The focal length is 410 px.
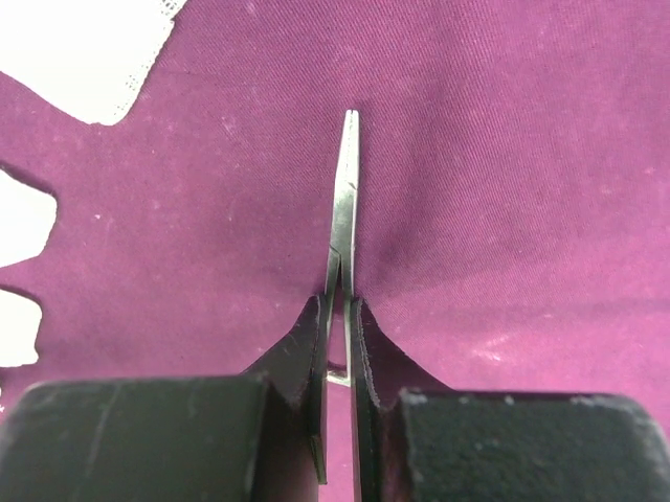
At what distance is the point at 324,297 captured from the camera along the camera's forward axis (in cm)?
14.5

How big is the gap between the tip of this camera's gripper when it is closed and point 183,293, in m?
0.06

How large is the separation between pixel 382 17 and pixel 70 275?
0.434 ft

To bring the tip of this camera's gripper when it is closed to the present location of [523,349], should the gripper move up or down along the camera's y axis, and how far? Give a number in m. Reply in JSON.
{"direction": "down", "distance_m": 0.023}

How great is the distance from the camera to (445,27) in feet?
0.31

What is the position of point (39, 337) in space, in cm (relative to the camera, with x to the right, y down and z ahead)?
(-12.5, 3.3, 16.7)

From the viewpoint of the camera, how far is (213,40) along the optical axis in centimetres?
9.6

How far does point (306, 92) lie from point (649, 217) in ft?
0.39

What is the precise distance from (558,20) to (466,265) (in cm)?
7.8

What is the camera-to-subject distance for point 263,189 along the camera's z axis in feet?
0.40

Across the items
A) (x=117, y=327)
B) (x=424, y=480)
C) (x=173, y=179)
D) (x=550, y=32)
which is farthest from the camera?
(x=117, y=327)

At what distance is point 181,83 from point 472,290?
11.8 cm

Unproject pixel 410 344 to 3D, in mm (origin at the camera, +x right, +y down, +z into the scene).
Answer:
(29, 37, 177)

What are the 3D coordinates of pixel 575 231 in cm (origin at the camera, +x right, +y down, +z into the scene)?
(7.8, -0.9, 13.7)

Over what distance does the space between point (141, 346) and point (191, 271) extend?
53 millimetres

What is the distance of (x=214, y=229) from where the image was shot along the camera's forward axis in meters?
0.13

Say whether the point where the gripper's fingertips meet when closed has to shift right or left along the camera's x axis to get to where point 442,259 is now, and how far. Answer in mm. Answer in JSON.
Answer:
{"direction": "right", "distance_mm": 36}

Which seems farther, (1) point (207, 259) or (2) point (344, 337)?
(2) point (344, 337)

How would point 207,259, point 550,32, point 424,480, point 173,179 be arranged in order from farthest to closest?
point 207,259
point 173,179
point 550,32
point 424,480

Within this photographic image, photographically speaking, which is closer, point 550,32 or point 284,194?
point 550,32

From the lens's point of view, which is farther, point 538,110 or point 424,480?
point 538,110

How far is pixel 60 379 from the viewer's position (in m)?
0.19

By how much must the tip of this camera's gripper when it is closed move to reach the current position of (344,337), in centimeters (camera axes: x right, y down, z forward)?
(0.2, 1.4, 1.8)

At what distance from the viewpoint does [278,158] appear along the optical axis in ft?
0.38

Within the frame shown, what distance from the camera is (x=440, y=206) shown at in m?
0.13

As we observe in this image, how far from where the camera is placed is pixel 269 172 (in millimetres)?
119

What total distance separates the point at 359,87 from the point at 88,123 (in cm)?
7.2
